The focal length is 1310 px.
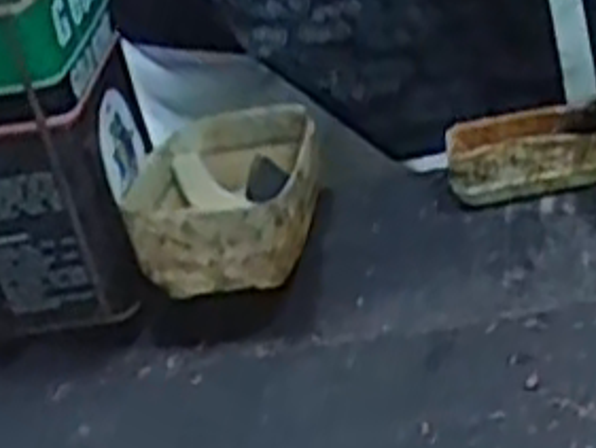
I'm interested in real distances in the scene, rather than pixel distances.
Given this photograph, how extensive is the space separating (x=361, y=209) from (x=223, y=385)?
7.67 inches

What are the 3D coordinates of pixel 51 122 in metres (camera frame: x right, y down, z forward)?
(-0.159, -0.067, 0.883)

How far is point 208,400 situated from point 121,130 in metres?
0.249

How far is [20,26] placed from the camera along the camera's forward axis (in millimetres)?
846

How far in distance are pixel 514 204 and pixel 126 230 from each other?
278 millimetres

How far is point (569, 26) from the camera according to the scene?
1128mm

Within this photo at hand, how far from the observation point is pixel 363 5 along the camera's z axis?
45.54 inches

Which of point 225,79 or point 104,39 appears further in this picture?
point 225,79

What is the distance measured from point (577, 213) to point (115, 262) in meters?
0.329

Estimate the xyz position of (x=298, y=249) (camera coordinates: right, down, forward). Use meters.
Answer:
(0.001, 0.018, 0.922)

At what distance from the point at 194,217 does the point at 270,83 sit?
324mm

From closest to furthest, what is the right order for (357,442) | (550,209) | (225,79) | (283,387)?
(357,442)
(283,387)
(550,209)
(225,79)

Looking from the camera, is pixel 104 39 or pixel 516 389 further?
pixel 104 39

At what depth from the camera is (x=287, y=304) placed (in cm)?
93.6

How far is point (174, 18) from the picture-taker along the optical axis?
1.203m

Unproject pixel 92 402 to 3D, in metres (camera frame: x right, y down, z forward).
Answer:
(-0.131, 0.115, 0.872)

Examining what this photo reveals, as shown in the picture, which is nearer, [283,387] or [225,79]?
[283,387]

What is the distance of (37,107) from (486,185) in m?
0.319

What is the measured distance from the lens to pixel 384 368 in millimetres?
793

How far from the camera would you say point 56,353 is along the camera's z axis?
96.2 cm

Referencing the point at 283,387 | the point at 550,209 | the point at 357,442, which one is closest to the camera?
the point at 357,442

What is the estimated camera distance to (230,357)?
91.1 cm

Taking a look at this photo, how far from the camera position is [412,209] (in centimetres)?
100.5
